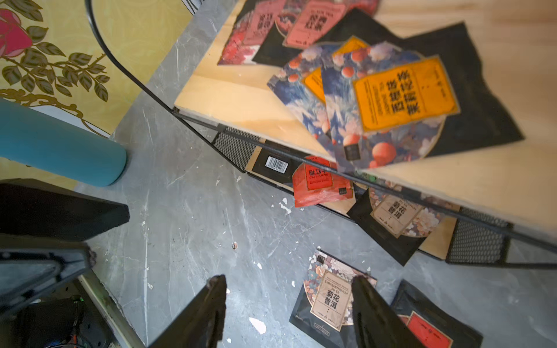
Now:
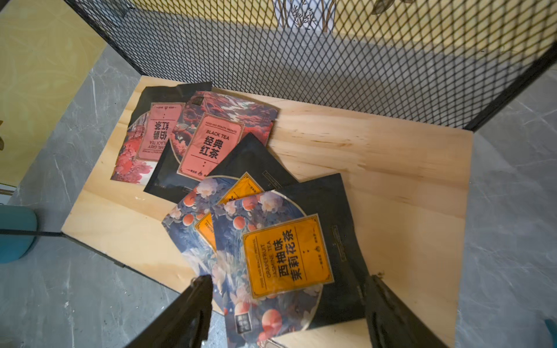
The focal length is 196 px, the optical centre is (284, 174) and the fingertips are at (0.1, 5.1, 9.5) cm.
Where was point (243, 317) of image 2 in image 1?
[352, 148]
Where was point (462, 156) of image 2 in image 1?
out of view
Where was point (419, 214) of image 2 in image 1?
out of view
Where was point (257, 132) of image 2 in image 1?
[363, 6]
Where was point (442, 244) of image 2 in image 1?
out of view
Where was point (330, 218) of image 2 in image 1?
[453, 61]
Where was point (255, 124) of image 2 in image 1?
[360, 1]
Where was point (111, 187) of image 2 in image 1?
[217, 70]
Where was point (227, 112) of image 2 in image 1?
out of view
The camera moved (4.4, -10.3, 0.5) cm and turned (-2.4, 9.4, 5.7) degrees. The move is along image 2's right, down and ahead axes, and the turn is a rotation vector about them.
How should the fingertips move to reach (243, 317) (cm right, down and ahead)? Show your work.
In image 1: (352, 148)
Lens distortion: small
With the camera's turn undone = (352, 148) rotated by (2.4, -9.4, -5.7) degrees = (315, 136)
Shift in y = 136 - 317 = -181 px
Pixels from centre = 136 - 174 = -38 px
Depth = (focal length · move down - pixels from centre · move ahead) / shift = (196 · (-10.3) - (-38) · 0.5) / (-181) = (-2018.8 - (-19)) / (-181) = -1999.8 / (-181) = 11.0 cm
Right of the camera ≈ -2.3 cm
Down from the camera ≈ 7.5 cm
From the fingertips = (right, down, depth) - fingertips = (-2.3, 7.5, 11.0) - (0.1, 5.1, 9.5) = (-2.4, 2.4, 1.5) cm
Between the fingers? no
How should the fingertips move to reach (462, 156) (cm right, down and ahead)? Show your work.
In image 1: out of view, so can't triangulate
Depth ≈ 12.1 cm
Right of the camera = (x - centre x) · depth / focal length = (462 - 284) · 12.1 / 196 = 11.0 cm
Down from the camera = (y - centre y) · depth / focal length = (156 - 174) · 12.1 / 196 = -1.1 cm
From the fingertips = (right, down, depth) - fingertips = (11.0, -1.1, 12.1) - (0.1, 5.1, 9.5) = (10.9, -6.2, 2.6) cm
Between the fingers? no
